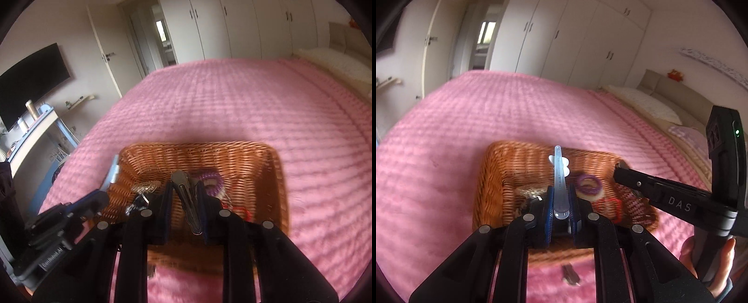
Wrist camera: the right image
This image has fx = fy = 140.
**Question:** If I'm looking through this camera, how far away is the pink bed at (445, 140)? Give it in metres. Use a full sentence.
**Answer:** The estimated depth of the pink bed at (445, 140) from the camera is 0.249 m.

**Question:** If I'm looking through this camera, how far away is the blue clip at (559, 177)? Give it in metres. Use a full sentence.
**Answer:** The estimated depth of the blue clip at (559, 177) from the camera is 0.130 m.

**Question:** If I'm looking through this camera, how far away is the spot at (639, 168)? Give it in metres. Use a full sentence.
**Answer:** The estimated depth of the spot at (639, 168) from the camera is 0.438 m.

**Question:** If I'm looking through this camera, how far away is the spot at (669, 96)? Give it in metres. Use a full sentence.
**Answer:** The estimated depth of the spot at (669, 96) from the camera is 1.166 m.

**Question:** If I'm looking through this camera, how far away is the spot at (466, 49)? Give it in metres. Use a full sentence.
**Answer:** The estimated depth of the spot at (466, 49) from the camera is 2.103 m.

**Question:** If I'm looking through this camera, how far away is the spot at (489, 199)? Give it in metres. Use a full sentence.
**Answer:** The estimated depth of the spot at (489, 199) from the camera is 0.155 m.

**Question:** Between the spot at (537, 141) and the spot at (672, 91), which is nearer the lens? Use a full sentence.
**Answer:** Checking the spot at (672, 91) against the spot at (537, 141), the one with less depth is the spot at (537, 141).

